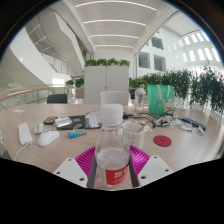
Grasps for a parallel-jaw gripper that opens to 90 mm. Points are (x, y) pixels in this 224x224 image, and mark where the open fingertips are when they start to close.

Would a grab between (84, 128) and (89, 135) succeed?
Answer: No

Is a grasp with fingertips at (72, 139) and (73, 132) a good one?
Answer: Yes

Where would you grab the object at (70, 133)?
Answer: [[74, 130], [77, 137]]

